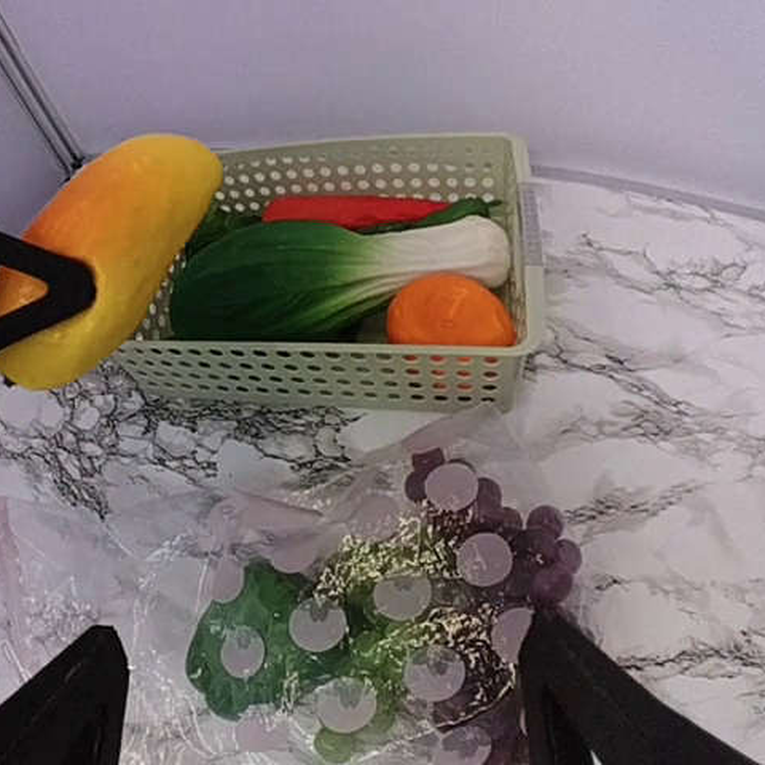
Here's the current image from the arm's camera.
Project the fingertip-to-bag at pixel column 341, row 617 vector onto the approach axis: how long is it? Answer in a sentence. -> Looking down the gripper's axis, the fingertips are behind the bag by 3.8in.
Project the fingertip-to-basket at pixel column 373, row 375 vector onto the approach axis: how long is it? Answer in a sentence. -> Looking down the gripper's axis, the fingertips are behind the basket by 9.0in.
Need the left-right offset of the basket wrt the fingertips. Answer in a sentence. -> The side-to-side move that centers the gripper on the basket is 1.3in right.
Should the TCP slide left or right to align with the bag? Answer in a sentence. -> To reach the bag, the hand has to go right.
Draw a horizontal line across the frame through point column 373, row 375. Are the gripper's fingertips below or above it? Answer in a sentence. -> The gripper's fingertips appear below point column 373, row 375 in the frame.
